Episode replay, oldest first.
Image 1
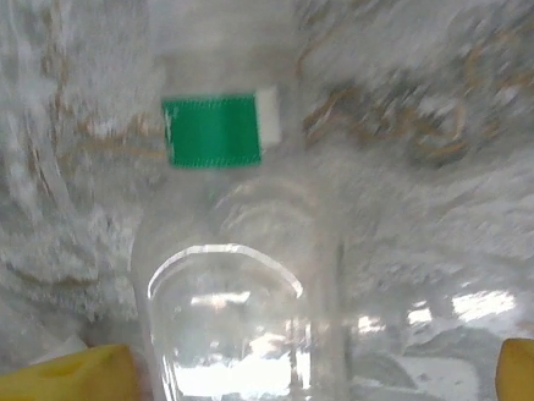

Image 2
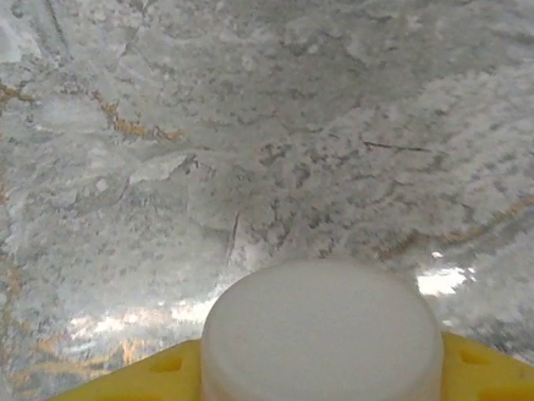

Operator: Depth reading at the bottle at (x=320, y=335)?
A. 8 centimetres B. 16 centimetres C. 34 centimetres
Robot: A
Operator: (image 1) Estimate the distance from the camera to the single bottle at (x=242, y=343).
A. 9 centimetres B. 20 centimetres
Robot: B
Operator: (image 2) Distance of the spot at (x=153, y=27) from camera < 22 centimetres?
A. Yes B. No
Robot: A
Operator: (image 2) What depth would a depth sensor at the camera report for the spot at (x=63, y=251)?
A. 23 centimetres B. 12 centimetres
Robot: B
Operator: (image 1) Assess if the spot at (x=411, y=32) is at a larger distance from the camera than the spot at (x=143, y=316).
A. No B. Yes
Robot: A
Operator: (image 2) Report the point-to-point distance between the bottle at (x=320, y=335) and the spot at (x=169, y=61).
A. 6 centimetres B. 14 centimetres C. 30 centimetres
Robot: A
